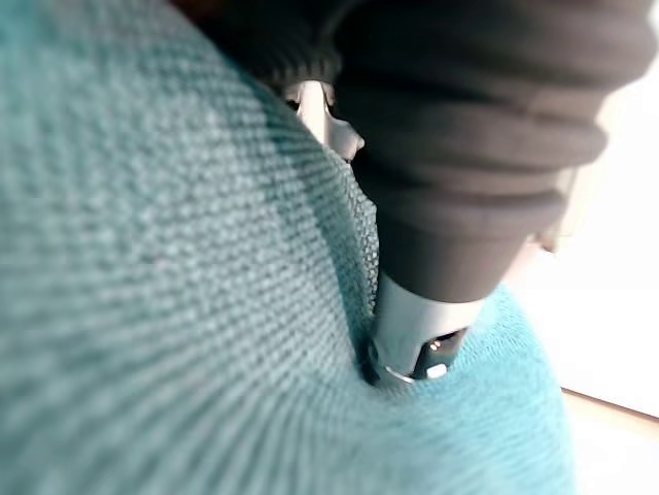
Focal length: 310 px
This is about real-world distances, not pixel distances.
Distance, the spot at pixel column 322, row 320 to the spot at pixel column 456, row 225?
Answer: 3.8 centimetres
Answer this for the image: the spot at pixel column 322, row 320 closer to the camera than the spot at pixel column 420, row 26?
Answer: no
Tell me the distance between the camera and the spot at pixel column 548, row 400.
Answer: 9.3 centimetres
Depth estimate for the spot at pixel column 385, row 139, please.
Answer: 5.9 centimetres
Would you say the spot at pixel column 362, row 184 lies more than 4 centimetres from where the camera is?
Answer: yes
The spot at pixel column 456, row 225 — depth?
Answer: 5.6 centimetres
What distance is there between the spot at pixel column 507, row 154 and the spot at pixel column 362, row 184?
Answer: 2.6 centimetres
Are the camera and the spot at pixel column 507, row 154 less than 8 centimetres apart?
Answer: yes
